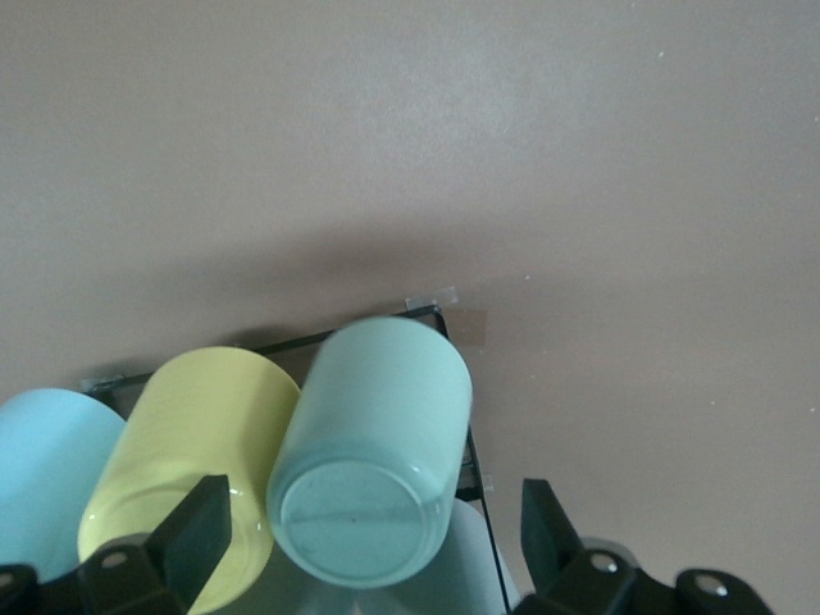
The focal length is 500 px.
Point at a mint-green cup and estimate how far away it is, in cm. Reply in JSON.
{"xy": [372, 468], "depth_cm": 15.4}
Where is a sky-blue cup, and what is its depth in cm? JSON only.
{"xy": [45, 468], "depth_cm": 18.6}
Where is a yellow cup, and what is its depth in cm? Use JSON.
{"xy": [192, 450], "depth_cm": 16.8}
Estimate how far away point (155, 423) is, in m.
0.18
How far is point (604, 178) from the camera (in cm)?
28.1
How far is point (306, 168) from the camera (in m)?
0.28
